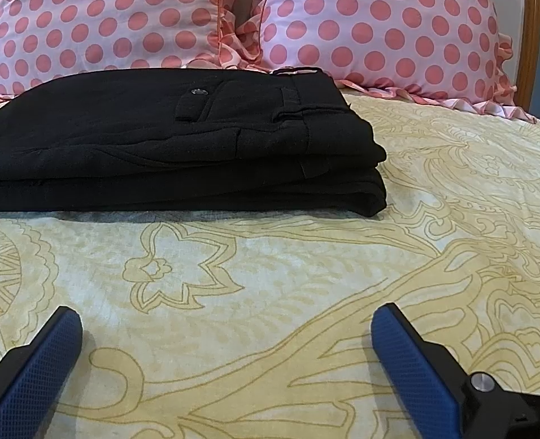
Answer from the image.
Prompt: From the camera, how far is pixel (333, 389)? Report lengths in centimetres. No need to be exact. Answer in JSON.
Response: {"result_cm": 10}

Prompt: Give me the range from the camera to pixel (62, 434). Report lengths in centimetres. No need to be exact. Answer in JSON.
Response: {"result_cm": 7}

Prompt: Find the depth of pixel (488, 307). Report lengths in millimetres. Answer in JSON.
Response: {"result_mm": 126}

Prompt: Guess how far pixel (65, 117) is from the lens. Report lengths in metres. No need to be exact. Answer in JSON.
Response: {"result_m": 0.23}

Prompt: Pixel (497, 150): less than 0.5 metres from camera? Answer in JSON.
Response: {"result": true}

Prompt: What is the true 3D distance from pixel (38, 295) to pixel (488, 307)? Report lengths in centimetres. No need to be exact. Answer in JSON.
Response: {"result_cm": 19}

